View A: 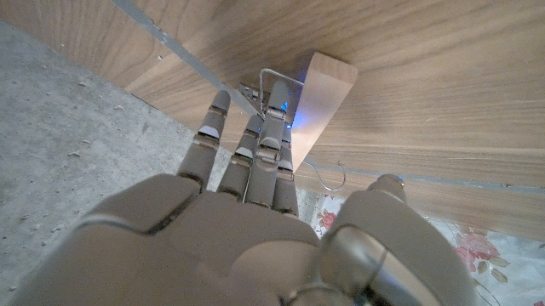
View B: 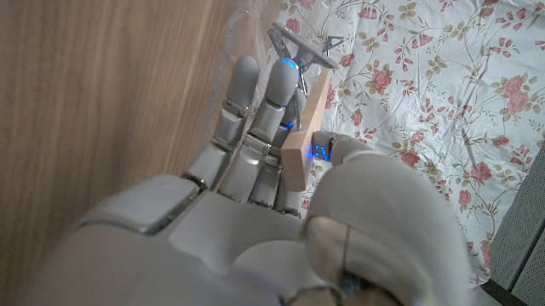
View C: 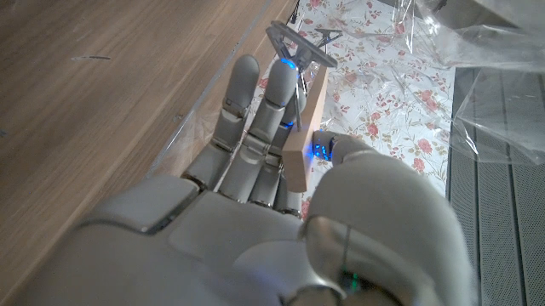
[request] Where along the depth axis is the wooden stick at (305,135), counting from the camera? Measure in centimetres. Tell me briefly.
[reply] Close to 12.0 cm.
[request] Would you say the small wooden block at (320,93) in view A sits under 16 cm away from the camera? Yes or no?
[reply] yes
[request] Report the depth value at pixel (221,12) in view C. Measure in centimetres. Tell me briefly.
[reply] 38.1 cm.
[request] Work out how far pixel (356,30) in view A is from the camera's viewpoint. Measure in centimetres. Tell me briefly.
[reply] It's roughly 10.2 cm from the lens.
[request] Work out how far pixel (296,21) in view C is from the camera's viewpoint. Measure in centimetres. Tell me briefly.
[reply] Maybe 85.9 cm.
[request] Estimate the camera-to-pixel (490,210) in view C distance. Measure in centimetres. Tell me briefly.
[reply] That's 126.0 cm.
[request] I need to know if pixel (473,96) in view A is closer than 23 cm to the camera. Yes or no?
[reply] yes
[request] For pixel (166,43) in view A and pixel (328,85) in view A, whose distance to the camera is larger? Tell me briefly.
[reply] Pixel (166,43) in view A, by depth.
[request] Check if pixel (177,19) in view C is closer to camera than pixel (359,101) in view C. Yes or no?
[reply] yes
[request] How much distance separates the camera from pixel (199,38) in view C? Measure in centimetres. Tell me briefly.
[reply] Somewhere near 34.9 cm.
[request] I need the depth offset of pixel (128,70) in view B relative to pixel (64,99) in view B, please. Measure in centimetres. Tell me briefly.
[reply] Around 3.9 cm, I think.
